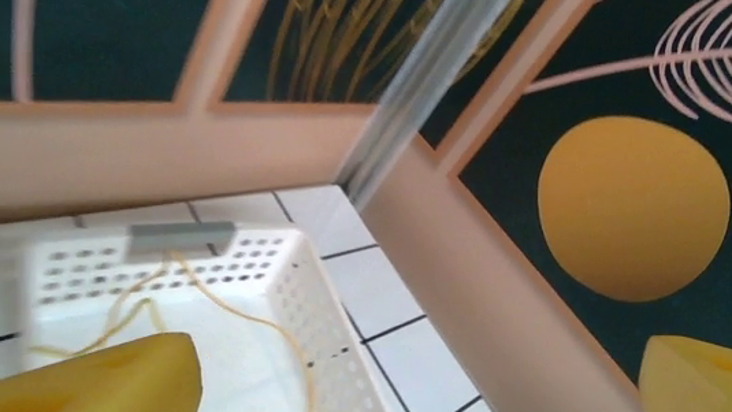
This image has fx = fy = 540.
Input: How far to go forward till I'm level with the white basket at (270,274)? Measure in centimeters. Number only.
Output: 32.5
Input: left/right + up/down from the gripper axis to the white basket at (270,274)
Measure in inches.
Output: left: 5.2 / down: 9.2
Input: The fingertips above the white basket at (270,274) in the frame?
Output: no
